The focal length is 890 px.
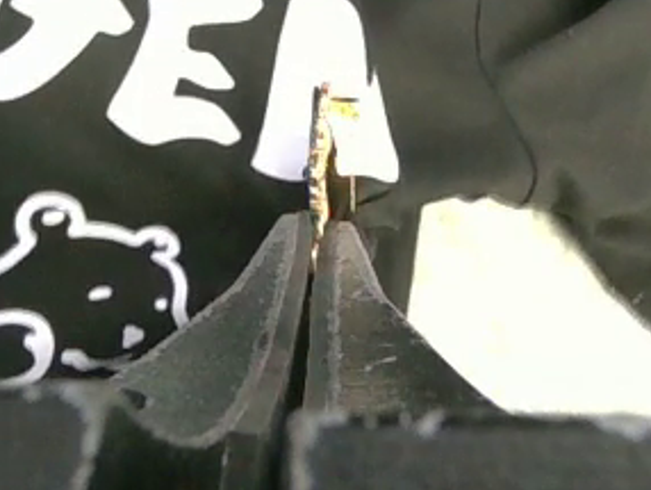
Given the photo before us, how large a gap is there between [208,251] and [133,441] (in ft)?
0.439

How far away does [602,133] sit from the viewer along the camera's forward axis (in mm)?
289

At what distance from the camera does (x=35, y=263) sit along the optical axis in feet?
0.533

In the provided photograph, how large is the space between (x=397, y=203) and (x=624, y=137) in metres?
0.111

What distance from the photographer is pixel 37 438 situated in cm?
3.5

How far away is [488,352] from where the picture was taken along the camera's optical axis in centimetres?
27.7

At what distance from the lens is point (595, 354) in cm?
30.9

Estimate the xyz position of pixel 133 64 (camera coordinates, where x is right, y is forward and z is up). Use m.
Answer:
(-0.039, 0.178, 0.036)

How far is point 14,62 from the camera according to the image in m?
0.169

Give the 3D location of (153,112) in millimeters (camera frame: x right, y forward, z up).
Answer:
(-34, 177, 26)

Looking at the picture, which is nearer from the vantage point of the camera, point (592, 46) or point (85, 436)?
point (85, 436)

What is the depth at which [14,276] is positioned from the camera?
161 mm

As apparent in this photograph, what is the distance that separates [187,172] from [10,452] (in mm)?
145

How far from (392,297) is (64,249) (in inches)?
4.29

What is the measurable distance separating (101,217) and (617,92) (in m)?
0.201

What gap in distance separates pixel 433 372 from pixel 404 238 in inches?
6.73

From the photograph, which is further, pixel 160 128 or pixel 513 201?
pixel 513 201

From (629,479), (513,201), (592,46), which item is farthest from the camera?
(592,46)

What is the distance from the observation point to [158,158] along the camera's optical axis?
0.175 meters

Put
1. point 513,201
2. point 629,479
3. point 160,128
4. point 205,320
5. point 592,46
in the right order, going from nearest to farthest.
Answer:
point 629,479, point 205,320, point 160,128, point 513,201, point 592,46

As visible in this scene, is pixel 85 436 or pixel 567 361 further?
pixel 567 361

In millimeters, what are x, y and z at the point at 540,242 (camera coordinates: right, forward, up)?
(72, 298, 1)

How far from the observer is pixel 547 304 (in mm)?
297
